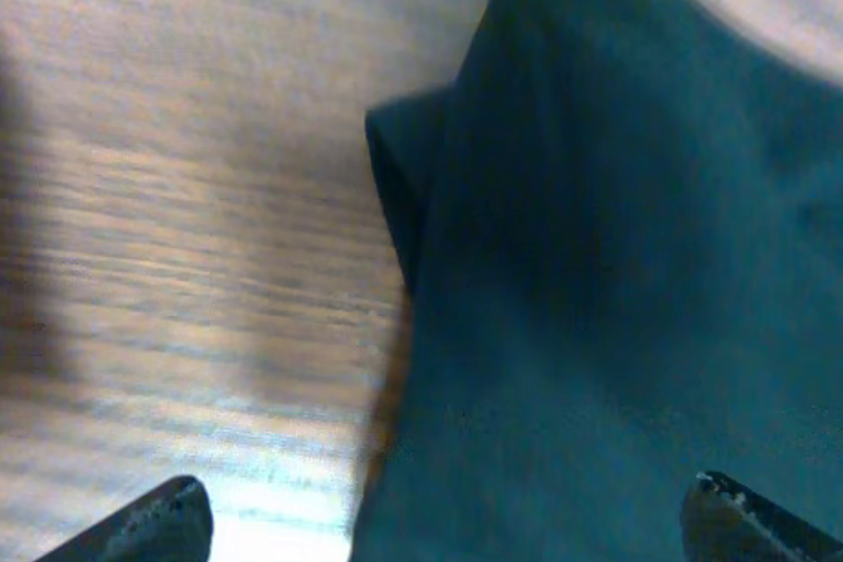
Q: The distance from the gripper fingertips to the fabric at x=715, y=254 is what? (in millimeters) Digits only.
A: 144
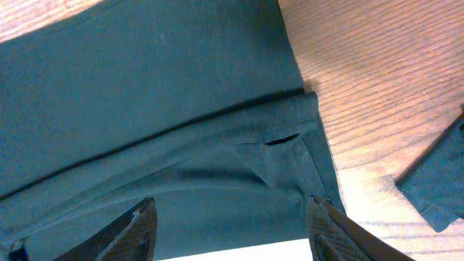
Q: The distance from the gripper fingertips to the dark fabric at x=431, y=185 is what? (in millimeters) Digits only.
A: 217
